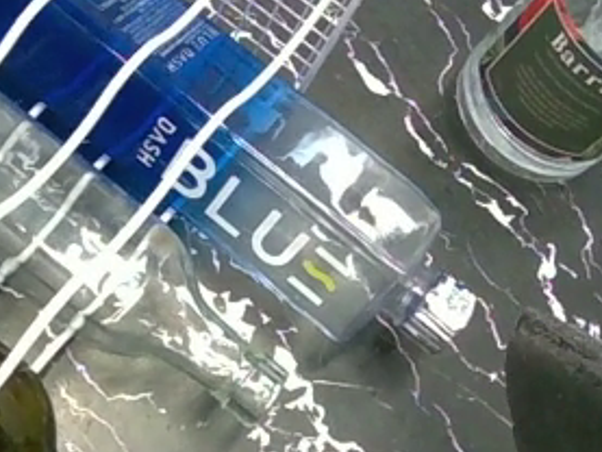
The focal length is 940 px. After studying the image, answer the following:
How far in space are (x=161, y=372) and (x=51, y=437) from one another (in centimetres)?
8.5

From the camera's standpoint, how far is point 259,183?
1.345 ft

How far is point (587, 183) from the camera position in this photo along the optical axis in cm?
54.5

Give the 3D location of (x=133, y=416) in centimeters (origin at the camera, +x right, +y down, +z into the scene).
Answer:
(-7.6, 8.6, 42.3)

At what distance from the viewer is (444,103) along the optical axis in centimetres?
53.6

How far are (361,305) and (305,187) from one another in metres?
0.056

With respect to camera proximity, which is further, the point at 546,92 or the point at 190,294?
the point at 546,92

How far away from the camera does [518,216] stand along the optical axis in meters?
0.524

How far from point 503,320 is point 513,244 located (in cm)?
4.4

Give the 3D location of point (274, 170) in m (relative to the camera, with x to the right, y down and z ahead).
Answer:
(-0.012, -0.024, 0.407)

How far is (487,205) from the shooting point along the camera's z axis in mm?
520

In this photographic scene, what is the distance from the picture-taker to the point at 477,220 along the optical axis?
0.514 m

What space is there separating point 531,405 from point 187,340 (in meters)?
0.291

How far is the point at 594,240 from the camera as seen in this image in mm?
533

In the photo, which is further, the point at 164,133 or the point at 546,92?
the point at 546,92

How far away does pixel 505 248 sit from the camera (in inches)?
20.20

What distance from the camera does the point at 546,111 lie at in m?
0.477

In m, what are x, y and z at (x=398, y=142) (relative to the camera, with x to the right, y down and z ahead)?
(0.052, -0.046, 0.516)

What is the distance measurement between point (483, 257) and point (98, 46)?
23.4cm

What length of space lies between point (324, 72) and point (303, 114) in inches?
4.16
